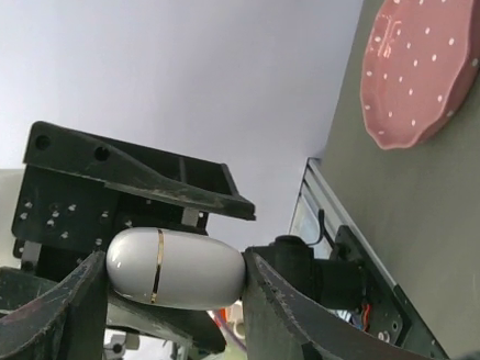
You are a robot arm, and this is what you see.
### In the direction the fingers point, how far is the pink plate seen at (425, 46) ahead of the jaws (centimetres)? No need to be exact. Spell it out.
thirty-two centimetres

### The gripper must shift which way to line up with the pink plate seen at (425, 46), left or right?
right

